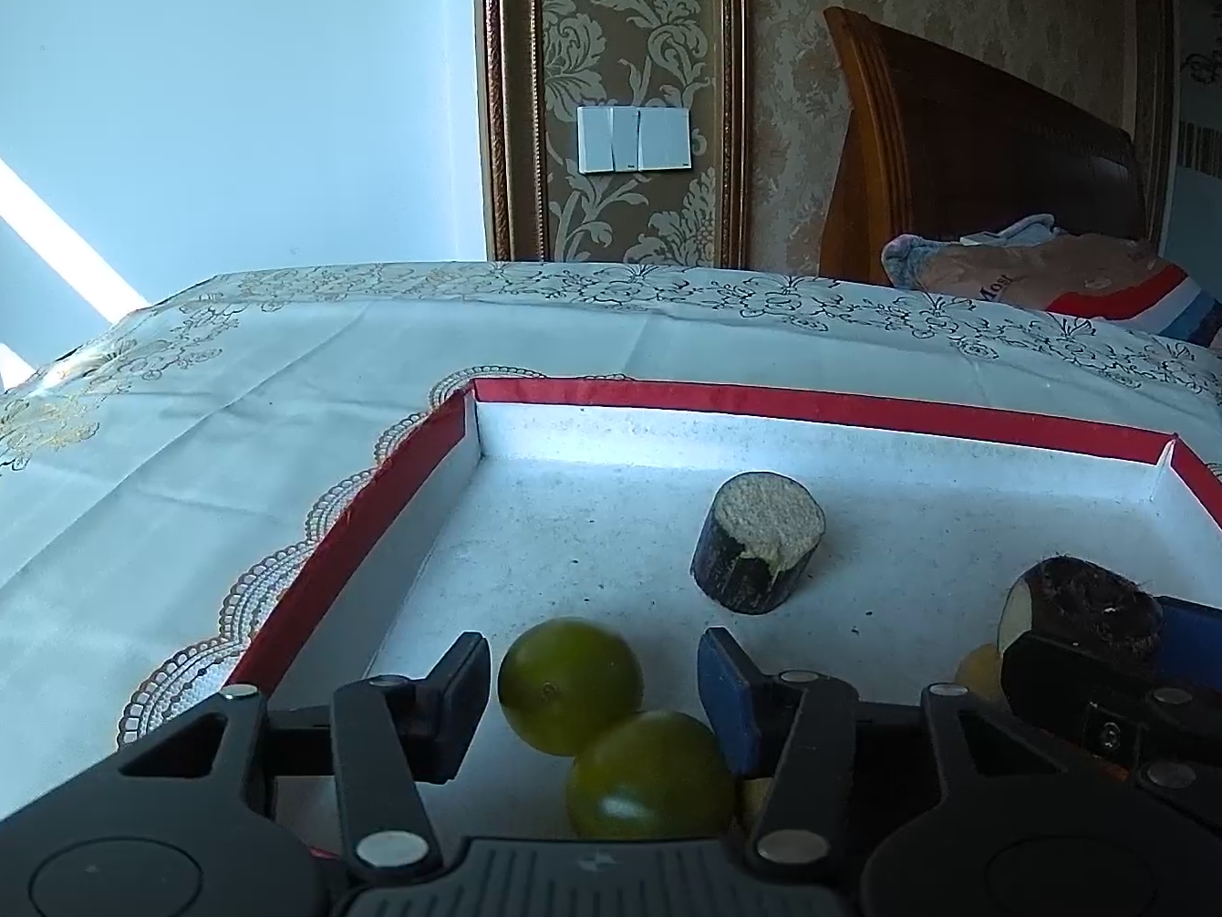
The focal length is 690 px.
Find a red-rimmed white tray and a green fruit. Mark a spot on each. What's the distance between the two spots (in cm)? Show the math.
Red-rimmed white tray: at (533, 500), depth ≈ 25.3 cm
Green fruit: at (568, 677), depth ≈ 14.3 cm
Gap across the image ≈ 3.9 cm
Depth gap = 25.3 - 14.3 = 11.0 cm
Straight-line distance = √(gap across the image² + depth gap²) = √(3.9² + 11.0²) = 11.7 cm
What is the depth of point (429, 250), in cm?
81.5
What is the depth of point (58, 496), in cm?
26.3
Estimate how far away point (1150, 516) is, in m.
0.228
